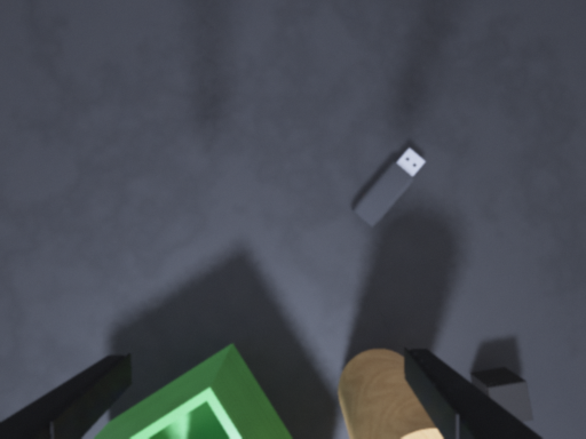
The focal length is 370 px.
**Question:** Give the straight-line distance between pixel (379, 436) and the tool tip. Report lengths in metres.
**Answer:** 0.056 metres

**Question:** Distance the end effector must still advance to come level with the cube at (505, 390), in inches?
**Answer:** 2.9 inches

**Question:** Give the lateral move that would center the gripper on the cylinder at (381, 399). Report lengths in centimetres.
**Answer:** right by 4.6 centimetres

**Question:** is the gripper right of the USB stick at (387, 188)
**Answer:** nope

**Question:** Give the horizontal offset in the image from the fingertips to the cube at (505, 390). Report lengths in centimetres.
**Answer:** right by 11.9 centimetres

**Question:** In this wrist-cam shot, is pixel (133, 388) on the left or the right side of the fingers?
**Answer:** left

